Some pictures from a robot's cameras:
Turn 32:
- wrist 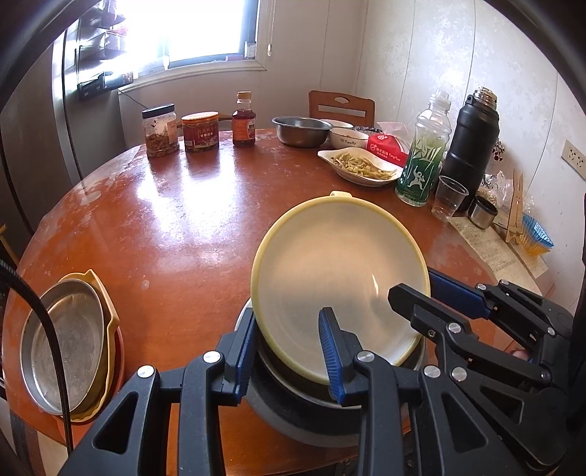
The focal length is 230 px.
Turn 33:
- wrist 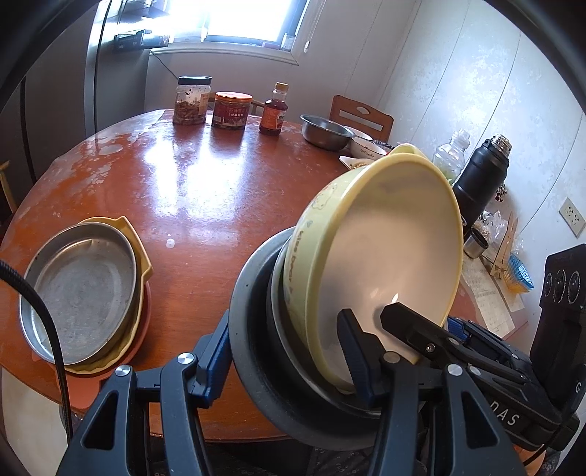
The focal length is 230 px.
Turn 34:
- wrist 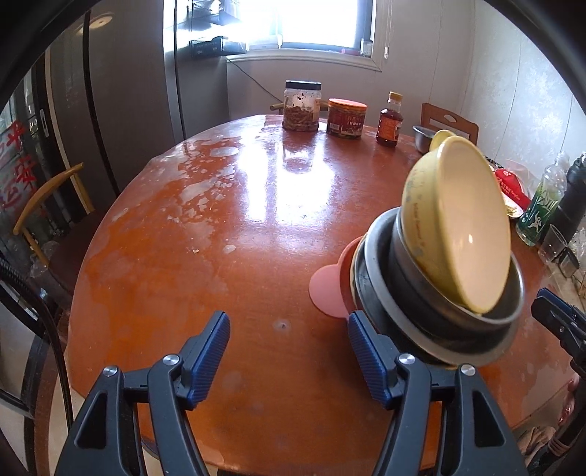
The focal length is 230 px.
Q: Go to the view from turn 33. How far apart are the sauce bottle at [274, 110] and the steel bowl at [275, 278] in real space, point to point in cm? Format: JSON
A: {"estimate_cm": 54.6}
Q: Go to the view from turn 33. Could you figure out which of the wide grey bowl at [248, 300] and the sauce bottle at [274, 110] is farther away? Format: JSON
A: {"estimate": "sauce bottle"}
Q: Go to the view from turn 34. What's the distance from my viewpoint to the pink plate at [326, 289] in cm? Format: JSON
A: {"estimate_cm": 16.7}
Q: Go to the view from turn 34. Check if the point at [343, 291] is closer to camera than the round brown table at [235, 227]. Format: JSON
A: {"estimate": true}
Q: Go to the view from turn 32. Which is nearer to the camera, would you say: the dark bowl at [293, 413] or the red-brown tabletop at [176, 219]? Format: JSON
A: {"estimate": "dark bowl"}
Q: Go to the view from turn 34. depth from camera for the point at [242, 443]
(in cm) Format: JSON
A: {"estimate_cm": 11.0}
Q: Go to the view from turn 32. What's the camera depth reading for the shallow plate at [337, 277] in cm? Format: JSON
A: {"estimate_cm": 15.1}
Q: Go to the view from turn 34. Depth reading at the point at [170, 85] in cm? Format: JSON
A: {"estimate_cm": 56.5}
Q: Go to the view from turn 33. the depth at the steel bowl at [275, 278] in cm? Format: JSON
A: {"estimate_cm": 10.8}
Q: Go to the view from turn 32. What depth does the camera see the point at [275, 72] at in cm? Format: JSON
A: {"estimate_cm": 102.1}
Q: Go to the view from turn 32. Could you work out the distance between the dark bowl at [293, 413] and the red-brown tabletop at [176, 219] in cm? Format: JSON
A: {"estimate_cm": 29.4}
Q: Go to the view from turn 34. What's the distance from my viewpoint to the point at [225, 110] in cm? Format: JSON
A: {"estimate_cm": 112.0}
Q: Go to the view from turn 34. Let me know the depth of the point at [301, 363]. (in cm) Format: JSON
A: {"estimate_cm": 15.4}
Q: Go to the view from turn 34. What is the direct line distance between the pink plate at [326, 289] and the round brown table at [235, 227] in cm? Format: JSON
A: {"estimate_cm": 13.8}
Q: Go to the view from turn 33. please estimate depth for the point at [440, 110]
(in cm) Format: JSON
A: {"estimate_cm": 76.9}
